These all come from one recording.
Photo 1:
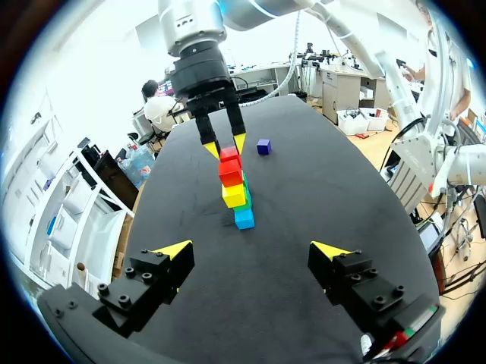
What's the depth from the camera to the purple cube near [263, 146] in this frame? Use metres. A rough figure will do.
0.42
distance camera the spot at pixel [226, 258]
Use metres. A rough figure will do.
0.26
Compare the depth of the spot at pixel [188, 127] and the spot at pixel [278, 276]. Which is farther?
spot at pixel [188, 127]
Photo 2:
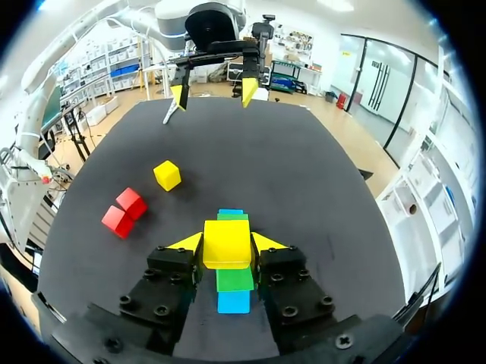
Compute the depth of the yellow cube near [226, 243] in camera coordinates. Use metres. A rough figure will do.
0.10
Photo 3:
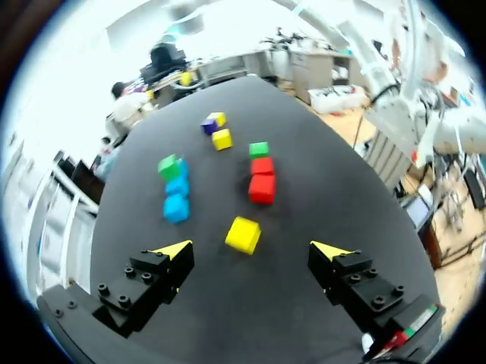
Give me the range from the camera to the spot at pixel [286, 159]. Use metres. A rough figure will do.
0.29
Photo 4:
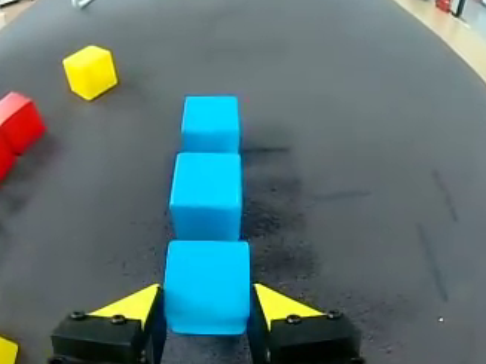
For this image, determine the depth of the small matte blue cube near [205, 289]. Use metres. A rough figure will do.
0.10
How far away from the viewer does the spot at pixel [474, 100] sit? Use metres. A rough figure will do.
0.25
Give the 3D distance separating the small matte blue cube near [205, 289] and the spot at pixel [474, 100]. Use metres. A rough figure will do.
0.32
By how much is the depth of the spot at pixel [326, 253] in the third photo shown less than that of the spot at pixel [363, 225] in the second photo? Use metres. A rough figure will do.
0.12
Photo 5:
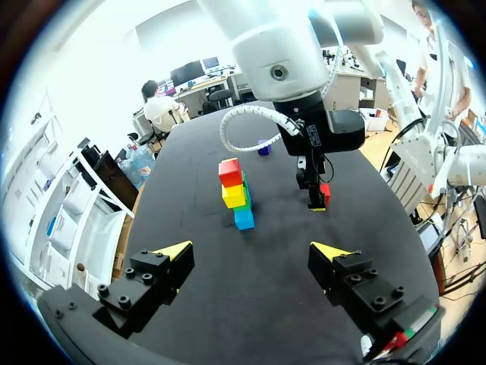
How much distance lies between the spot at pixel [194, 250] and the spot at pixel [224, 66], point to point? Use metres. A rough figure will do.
2.97
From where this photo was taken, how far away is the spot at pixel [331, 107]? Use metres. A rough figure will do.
1.77
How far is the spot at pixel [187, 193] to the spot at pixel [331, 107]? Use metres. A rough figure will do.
2.16
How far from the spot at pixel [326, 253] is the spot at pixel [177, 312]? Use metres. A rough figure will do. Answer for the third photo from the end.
0.22
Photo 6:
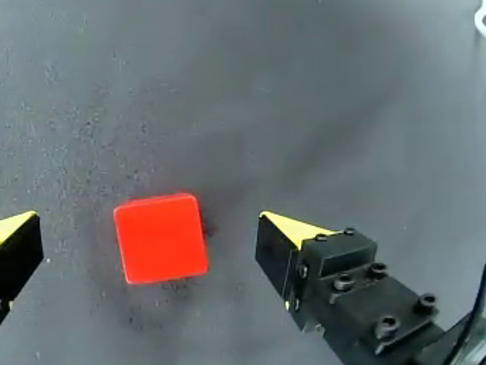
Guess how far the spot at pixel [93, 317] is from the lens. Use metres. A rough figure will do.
0.13
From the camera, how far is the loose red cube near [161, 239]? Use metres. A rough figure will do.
0.10
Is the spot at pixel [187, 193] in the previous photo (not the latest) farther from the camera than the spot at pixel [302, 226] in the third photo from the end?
yes
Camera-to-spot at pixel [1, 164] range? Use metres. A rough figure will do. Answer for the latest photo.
0.11
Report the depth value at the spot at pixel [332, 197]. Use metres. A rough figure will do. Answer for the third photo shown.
0.22
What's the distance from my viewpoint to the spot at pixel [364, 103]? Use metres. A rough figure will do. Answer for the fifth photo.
1.69
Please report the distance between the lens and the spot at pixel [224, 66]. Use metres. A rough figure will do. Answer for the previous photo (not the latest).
2.22
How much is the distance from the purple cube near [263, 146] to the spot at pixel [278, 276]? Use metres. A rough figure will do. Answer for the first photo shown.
0.32
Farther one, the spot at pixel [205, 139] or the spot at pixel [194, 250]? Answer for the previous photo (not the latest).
spot at pixel [205, 139]
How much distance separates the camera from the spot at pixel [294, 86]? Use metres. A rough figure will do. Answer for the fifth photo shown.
0.12
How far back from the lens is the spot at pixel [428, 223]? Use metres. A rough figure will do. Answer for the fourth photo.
0.16
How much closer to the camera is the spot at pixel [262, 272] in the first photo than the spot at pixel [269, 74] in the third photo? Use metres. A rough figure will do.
2.07
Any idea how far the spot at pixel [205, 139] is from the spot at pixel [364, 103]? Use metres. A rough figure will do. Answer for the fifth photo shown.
2.40
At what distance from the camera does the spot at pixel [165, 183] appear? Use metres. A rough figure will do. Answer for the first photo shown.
0.44
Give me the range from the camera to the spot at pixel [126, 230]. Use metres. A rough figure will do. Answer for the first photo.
1.32
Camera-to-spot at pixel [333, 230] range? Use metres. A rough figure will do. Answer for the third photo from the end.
0.16
